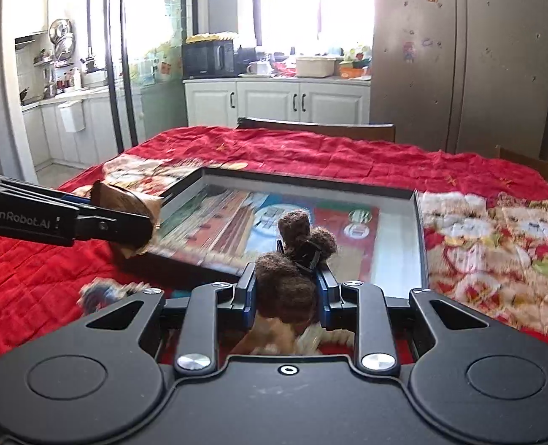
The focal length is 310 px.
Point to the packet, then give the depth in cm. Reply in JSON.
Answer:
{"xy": [129, 203], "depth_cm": 19.5}

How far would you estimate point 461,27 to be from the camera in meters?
1.01

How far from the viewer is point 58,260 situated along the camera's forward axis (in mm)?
333

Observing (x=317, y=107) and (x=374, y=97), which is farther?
(x=317, y=107)

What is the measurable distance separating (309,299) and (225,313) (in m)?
0.04

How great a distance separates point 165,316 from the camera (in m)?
0.09

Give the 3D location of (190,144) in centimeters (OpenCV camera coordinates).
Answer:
(-19.3, -17.6, 69.4)

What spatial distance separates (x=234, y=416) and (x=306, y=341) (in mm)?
194

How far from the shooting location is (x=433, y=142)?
1.32 m

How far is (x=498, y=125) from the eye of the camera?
1138 mm

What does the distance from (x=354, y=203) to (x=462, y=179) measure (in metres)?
0.25

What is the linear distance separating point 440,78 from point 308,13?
132.7 cm

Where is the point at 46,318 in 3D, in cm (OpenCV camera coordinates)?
(-23.3, 10.4, 25.0)

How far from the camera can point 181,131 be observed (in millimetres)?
783

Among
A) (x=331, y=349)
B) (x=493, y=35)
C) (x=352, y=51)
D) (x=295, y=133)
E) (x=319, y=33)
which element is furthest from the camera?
(x=319, y=33)

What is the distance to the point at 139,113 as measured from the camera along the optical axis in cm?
195.6

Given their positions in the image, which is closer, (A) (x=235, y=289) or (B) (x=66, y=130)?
(A) (x=235, y=289)

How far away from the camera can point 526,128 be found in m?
1.08

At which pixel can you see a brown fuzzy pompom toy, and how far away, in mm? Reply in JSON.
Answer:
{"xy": [290, 287], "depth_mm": 122}
